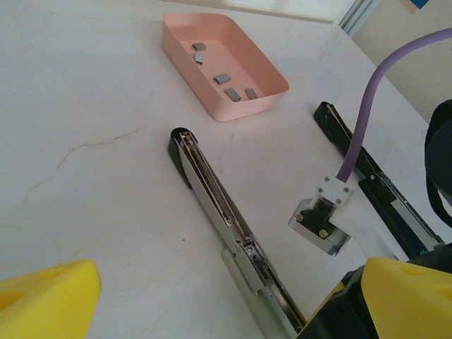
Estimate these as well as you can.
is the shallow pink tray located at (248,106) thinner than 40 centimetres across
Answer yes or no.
Yes
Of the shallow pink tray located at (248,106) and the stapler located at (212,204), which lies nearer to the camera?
The closer one is the stapler.
